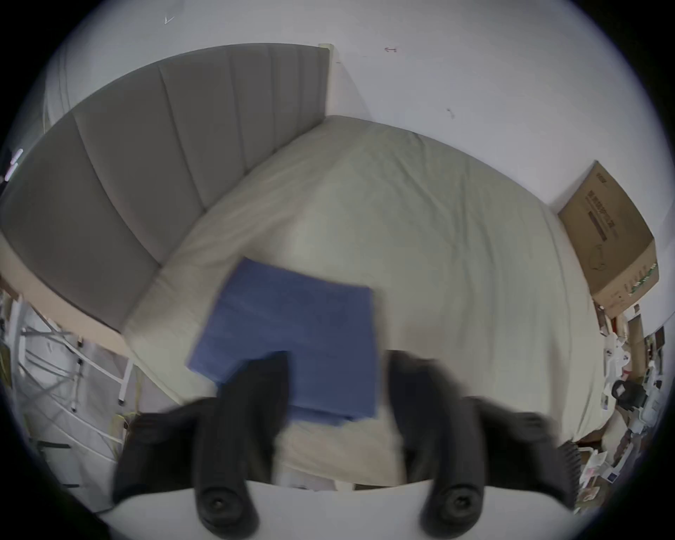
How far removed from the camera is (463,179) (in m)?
0.56

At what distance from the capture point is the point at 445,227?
0.41 m

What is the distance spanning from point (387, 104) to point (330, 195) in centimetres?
73.6

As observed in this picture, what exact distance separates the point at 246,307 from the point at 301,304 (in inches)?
2.74

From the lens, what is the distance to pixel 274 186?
1.413ft

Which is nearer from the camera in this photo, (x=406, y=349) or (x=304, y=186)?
(x=406, y=349)

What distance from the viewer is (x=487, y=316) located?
29.8cm

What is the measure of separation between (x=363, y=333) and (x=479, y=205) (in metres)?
0.55

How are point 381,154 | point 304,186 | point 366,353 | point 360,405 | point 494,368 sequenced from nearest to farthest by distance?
point 360,405 → point 366,353 → point 494,368 → point 304,186 → point 381,154

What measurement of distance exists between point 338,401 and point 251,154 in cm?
58.0

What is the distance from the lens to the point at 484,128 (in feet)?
2.03

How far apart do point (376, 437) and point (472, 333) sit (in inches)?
8.93

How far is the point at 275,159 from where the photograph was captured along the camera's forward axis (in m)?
0.50

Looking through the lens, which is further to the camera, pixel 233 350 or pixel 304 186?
pixel 304 186

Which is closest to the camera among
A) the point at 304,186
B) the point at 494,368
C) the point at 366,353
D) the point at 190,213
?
the point at 366,353

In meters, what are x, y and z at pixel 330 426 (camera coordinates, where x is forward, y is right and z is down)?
(0.197, -0.009, 0.192)

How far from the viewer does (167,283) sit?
0.898ft

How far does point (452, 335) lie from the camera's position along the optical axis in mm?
277

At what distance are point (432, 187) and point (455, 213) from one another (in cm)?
11.0

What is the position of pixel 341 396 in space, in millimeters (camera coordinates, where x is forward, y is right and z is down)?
(189, 4, 135)

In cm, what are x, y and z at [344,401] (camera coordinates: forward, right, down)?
(18.6, 0.7, 14.1)

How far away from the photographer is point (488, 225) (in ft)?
1.45
